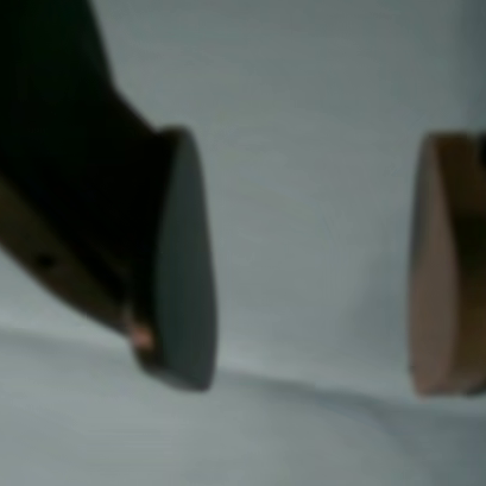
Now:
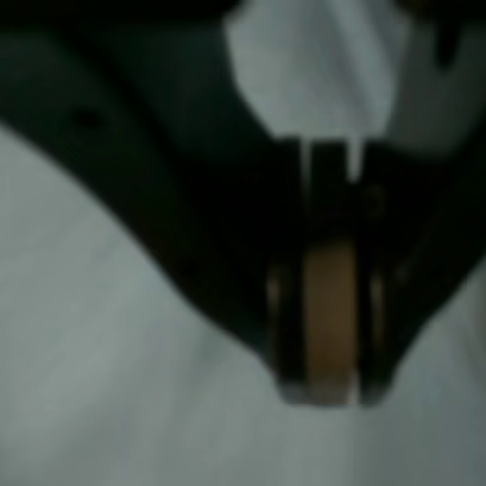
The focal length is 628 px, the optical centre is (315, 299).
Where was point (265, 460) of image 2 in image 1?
out of view
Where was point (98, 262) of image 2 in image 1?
out of view
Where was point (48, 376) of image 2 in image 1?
out of view
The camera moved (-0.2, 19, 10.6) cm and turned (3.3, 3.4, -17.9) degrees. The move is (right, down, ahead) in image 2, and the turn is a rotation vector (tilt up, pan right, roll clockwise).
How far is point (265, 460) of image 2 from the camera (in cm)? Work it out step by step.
In image 1: out of view, so can't triangulate
Estimated depth: about 16.3 cm
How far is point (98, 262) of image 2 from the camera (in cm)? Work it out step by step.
In image 1: out of view, so can't triangulate
Estimated depth: about 16.4 cm
